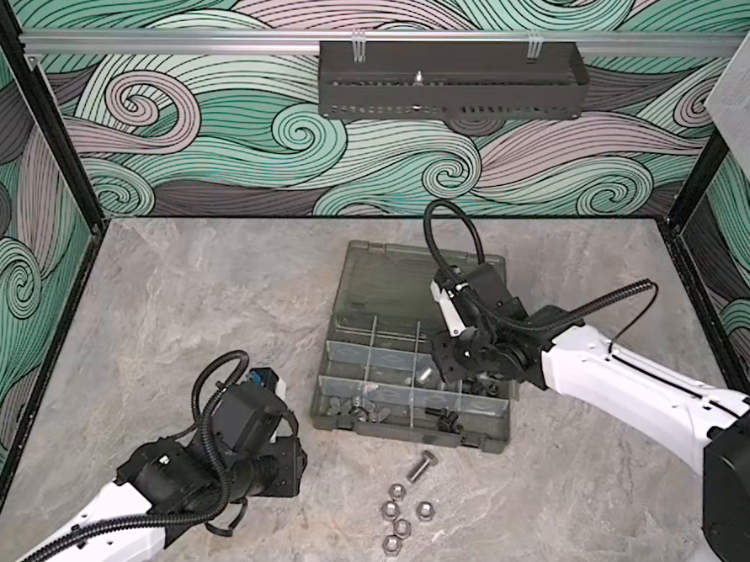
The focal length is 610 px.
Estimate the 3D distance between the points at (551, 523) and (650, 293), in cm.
46.6
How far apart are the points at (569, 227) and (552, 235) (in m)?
0.049
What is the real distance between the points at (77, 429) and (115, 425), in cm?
5.9
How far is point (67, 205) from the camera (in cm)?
118.1
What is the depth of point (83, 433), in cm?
94.1
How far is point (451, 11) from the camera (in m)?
0.951
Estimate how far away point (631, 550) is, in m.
0.835
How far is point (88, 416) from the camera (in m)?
0.959
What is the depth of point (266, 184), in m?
1.236
